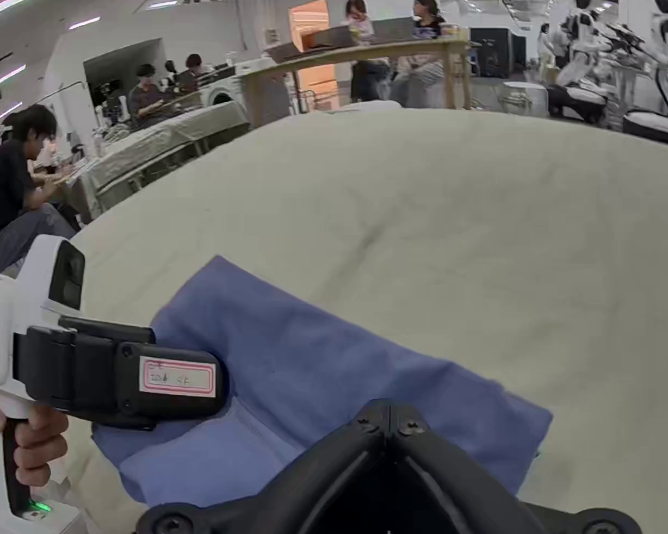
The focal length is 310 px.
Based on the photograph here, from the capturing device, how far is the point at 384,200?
1.353ft

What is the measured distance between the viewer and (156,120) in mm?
3089

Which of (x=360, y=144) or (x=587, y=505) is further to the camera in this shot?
(x=360, y=144)

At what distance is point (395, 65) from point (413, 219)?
9.207 ft

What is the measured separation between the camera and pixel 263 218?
17.38 inches

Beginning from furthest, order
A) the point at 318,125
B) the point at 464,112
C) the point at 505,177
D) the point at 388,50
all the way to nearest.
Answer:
the point at 388,50, the point at 318,125, the point at 464,112, the point at 505,177

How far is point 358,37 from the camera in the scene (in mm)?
1895

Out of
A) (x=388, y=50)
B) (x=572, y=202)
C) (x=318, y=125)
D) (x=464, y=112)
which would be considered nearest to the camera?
(x=572, y=202)

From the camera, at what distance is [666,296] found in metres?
0.171

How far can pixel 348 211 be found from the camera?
407mm

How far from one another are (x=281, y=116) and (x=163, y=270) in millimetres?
2663

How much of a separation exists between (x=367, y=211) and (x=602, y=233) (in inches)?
11.73

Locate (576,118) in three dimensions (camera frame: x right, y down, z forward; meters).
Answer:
(2.501, -1.640, 2.341)

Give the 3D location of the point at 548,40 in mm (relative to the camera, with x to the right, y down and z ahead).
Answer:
(4336, -5043, 4371)

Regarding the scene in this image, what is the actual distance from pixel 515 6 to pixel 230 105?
7791mm

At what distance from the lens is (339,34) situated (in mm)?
1856

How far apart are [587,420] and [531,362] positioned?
0.059 meters

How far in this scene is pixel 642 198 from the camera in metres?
0.303

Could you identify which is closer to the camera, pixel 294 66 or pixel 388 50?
pixel 388 50

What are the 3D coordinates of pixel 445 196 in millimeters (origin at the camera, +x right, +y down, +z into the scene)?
(148, -96, 391)

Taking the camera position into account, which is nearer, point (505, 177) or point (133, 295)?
point (133, 295)

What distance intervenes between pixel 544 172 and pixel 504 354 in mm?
385

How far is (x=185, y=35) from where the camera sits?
5252 mm
